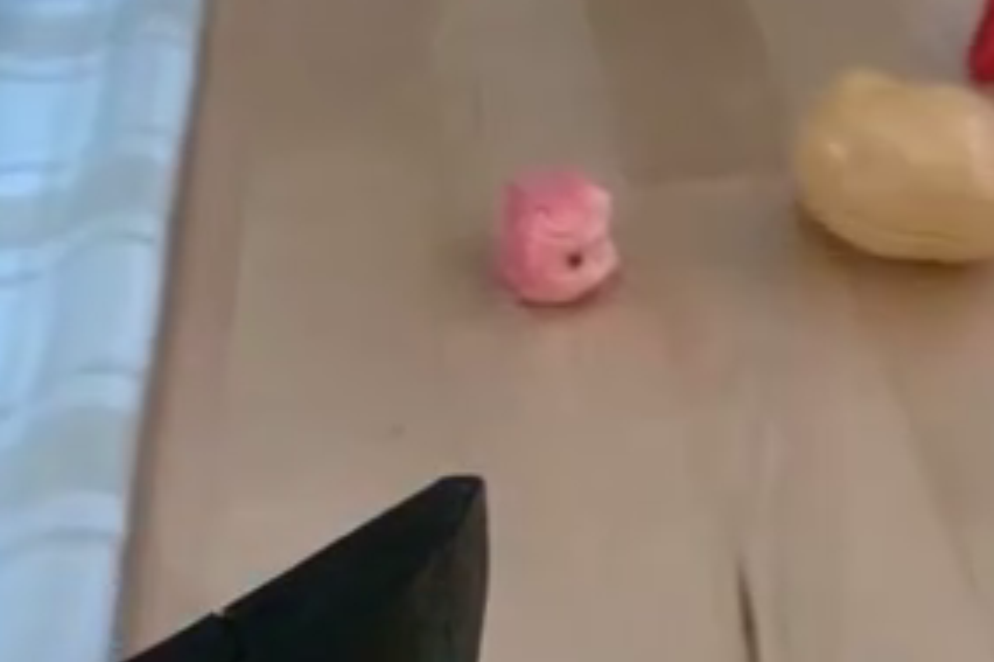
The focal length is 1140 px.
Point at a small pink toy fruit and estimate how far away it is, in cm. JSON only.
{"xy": [558, 239], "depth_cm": 24.4}
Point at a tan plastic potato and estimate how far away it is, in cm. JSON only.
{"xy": [918, 169], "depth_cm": 24.3}
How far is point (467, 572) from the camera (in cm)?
10.0
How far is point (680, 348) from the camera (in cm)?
24.7
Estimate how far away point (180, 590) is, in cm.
20.5
